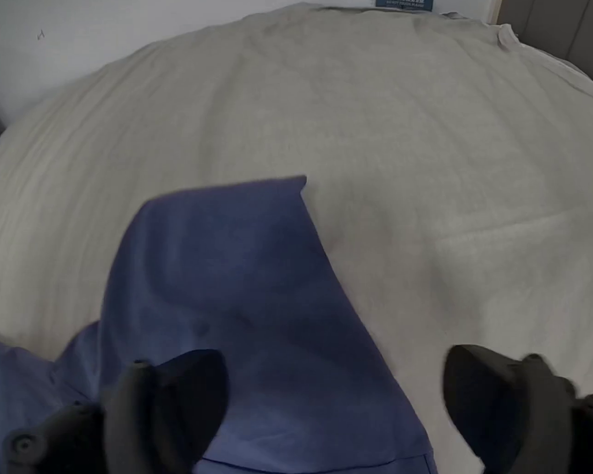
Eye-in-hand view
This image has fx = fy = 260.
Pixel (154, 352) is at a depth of 138 millimetres.
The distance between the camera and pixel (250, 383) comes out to 121 millimetres.
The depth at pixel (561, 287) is 107 millimetres.
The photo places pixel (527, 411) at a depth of 38 millimetres.
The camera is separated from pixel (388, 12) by 468 millimetres.
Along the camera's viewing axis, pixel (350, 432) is 102 millimetres out.
